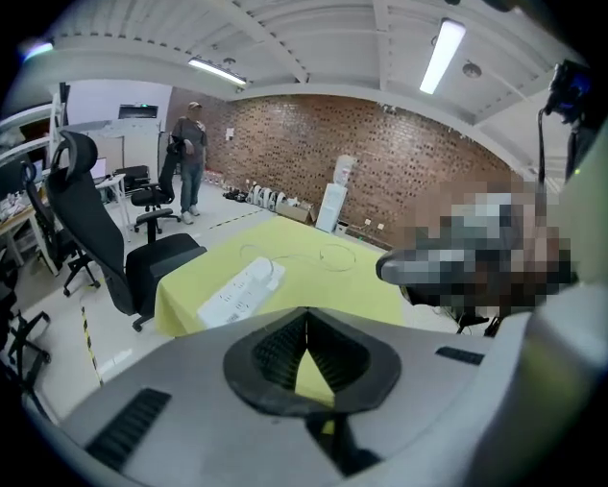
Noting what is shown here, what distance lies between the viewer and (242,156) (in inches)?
117.73

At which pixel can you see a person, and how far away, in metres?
(190, 156), 1.447 metres

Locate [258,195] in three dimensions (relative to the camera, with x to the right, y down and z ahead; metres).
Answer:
(-0.928, -0.984, 2.806)

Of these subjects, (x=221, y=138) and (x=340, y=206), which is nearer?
(x=340, y=206)

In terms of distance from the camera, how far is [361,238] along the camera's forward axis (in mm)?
2598

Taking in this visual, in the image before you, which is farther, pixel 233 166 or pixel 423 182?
pixel 233 166

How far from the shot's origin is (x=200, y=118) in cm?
306.1

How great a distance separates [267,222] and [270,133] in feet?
9.71

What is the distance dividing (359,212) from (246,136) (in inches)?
120.52

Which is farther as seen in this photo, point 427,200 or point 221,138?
point 221,138

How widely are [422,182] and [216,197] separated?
13.057ft

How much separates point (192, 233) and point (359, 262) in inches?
77.41

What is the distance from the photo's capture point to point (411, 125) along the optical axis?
61.43 inches

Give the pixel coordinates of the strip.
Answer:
(237,294)

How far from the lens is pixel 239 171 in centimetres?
317.6

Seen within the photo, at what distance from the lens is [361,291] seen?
0.41 meters

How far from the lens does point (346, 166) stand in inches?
81.20

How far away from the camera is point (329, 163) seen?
236.9 cm

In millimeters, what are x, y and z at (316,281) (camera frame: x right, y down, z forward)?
(35, 110, 404)
